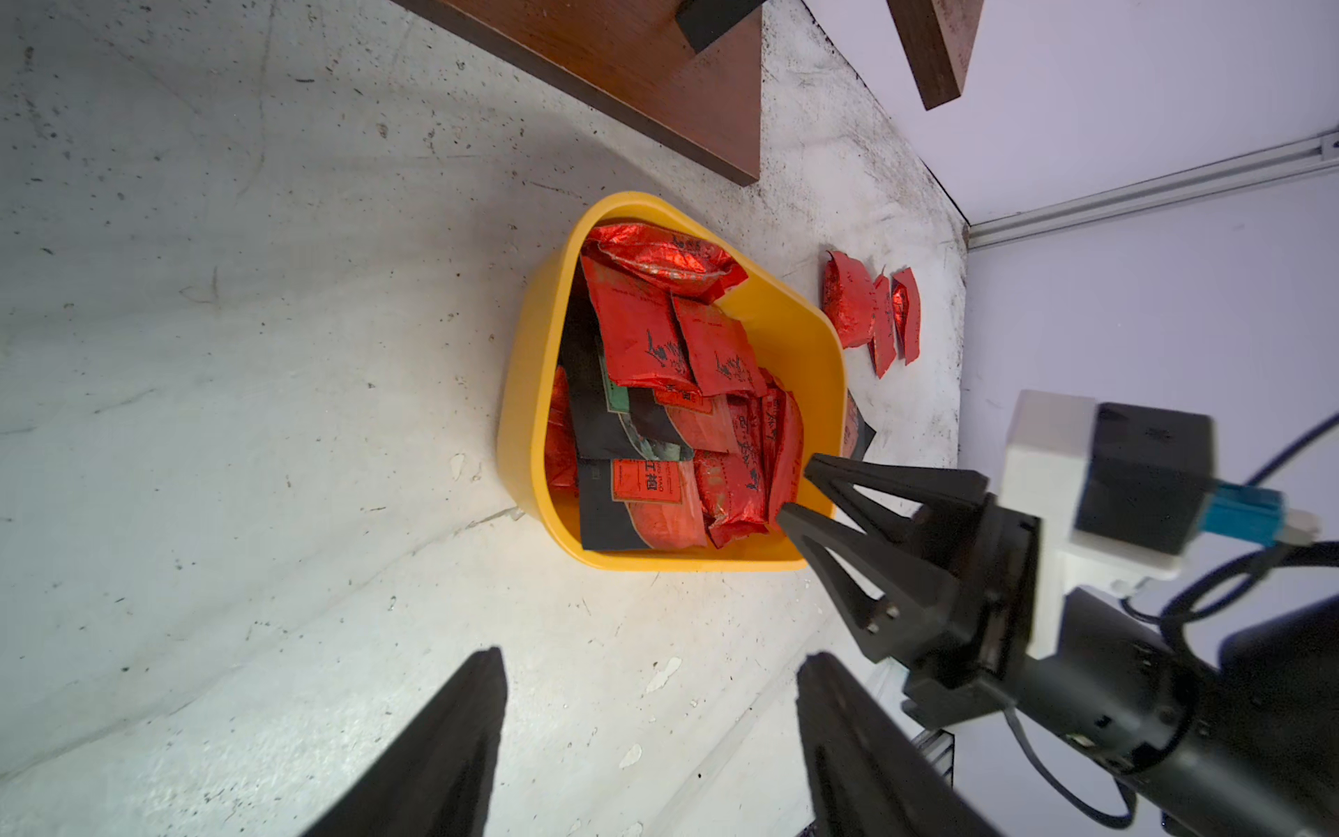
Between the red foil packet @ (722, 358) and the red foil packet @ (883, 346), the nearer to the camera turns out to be the red foil packet @ (722, 358).
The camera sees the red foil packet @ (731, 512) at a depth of 28 cm.
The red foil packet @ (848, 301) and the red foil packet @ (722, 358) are 23 cm apart.
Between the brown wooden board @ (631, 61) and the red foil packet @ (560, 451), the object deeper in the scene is the brown wooden board.
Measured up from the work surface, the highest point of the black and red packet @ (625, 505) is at 6 cm.
